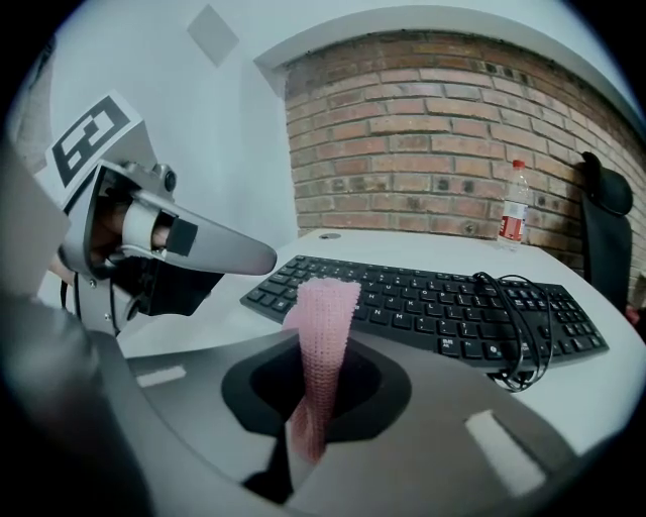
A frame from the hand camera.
[request] closer one? the surface at column 194, row 181 / the cloth at column 321, row 344
A) the surface at column 194, row 181
B) the cloth at column 321, row 344
[reply] B)
[request] Find the distance between the surface at column 460, row 299 and the camera.
A) 61 mm
B) 118 mm
[reply] B)
[request] Based on this photo, what's the distance between the surface at column 460, row 299 and the cloth at column 321, row 344?
A) 67 mm
B) 14 mm
C) 31 mm
D) 145 mm
[reply] D)
[request] I need to know: is the surface at column 390, row 319 over 87 mm from the camera?
A) No
B) Yes
[reply] B)
[request] How far off is the surface at column 271, row 196 from whoever took this picture?
A) 214 mm
B) 326 mm
C) 495 mm
D) 141 mm
[reply] C)
[request] Which has the lower depth value, the surface at column 268, row 314 or the surface at column 225, row 252?
A) the surface at column 268, row 314
B) the surface at column 225, row 252
[reply] B)
[request] The surface at column 412, row 184: less than 300 mm from camera?
A) Yes
B) No
[reply] B)
